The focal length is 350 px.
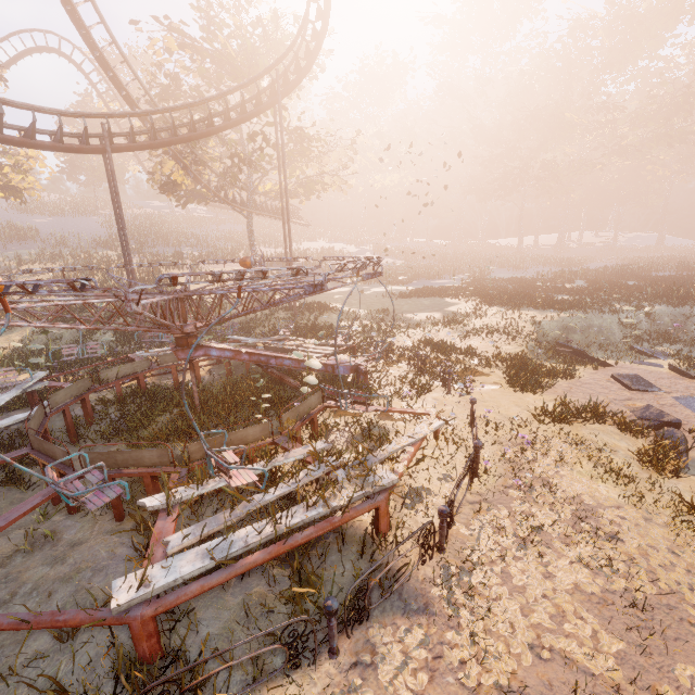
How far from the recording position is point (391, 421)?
883 centimetres

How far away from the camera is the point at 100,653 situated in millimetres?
3949

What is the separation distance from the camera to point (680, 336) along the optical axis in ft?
54.5

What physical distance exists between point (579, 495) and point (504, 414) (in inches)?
122

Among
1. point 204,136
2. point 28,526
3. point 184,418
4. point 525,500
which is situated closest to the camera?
point 525,500

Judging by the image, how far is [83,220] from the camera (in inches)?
1970

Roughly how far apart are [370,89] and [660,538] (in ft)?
206

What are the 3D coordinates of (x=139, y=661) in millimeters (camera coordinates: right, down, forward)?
(-2215, 3348, 3701)

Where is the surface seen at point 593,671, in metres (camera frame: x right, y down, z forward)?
(2.50, 3.30, 3.53)

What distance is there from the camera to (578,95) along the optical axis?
5131 cm

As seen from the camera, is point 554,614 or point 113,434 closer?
point 554,614

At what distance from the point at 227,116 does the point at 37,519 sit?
57.3 ft

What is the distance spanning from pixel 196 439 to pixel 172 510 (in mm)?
3465

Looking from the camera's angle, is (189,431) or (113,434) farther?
(113,434)

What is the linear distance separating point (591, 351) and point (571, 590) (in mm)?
12998

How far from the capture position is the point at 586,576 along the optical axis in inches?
178

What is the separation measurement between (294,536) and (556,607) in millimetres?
3291

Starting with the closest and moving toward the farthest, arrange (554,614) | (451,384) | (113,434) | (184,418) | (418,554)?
(554,614), (418,554), (184,418), (113,434), (451,384)

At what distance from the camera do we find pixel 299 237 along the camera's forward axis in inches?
2475

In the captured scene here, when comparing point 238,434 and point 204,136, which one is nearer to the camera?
point 238,434

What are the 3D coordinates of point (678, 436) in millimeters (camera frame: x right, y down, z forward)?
(7248, 1940, 7617)

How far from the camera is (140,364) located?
1115 cm

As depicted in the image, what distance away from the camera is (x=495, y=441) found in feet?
25.0
